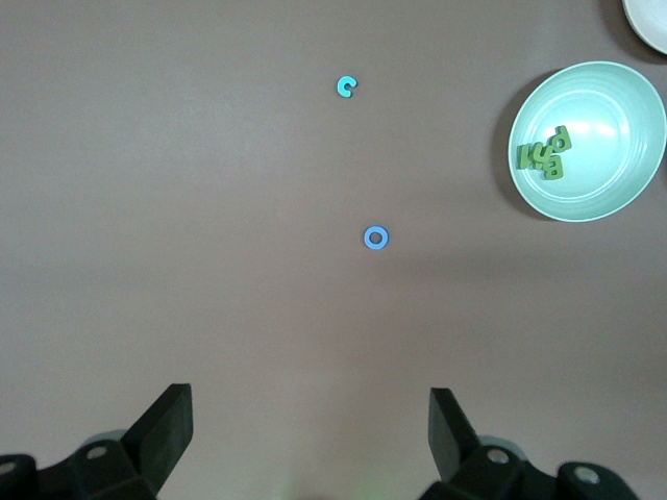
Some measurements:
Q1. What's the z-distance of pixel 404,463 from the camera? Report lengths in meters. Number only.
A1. 0.655

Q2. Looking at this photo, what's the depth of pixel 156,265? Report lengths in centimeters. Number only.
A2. 58.3

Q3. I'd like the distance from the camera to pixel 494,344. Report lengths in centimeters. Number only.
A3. 60.2

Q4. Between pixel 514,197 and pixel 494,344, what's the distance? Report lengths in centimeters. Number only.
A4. 21.9

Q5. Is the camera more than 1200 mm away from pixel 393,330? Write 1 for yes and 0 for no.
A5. 0

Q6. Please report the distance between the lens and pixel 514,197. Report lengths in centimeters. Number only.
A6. 55.1

